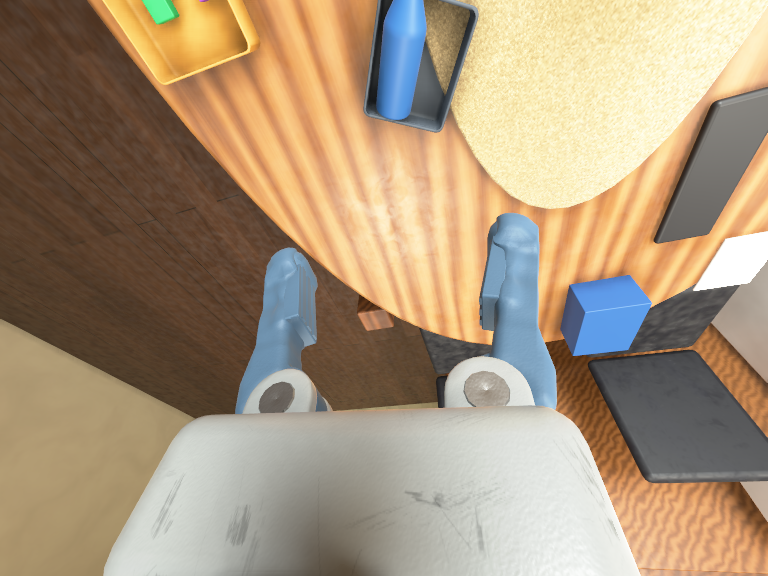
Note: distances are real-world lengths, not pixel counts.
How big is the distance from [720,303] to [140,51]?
193.1 centimetres

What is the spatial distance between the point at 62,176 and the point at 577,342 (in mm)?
2238

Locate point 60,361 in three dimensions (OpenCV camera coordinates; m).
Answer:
(-2.823, 0.641, 2.553)

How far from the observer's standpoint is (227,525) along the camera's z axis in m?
0.04

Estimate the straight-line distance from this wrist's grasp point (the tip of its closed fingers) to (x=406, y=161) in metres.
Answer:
0.45

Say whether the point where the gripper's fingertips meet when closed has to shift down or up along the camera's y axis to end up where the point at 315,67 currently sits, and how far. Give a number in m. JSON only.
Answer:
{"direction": "up", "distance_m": 0.307}

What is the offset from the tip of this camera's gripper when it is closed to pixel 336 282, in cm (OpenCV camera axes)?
(-30.5, -2.0, 172.8)

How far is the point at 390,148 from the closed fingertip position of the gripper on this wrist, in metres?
0.44

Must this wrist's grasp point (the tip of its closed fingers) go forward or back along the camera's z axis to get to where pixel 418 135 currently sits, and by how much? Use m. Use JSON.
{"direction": "forward", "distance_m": 0.366}

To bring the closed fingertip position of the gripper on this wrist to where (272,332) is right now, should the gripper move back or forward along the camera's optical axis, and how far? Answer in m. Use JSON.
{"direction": "back", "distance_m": 0.029}

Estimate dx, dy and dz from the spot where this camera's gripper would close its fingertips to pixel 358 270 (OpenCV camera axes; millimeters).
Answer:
(-67, -28, 589)

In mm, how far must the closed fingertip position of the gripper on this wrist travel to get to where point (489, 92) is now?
439

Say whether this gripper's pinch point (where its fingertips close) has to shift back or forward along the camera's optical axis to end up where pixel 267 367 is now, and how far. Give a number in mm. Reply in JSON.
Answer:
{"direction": "back", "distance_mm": 39}

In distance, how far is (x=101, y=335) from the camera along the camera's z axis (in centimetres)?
238.6

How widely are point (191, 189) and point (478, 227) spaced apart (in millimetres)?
1441

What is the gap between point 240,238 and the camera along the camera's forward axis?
5.343ft

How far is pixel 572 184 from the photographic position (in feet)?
1.73

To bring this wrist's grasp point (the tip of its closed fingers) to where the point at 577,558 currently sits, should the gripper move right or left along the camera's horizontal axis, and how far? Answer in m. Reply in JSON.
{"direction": "right", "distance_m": 0.017}

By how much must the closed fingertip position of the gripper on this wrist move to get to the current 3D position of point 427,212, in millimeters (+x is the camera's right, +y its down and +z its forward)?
(83, -138, 469)

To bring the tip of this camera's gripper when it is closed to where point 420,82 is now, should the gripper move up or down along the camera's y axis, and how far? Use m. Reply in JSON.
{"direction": "up", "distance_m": 0.289}
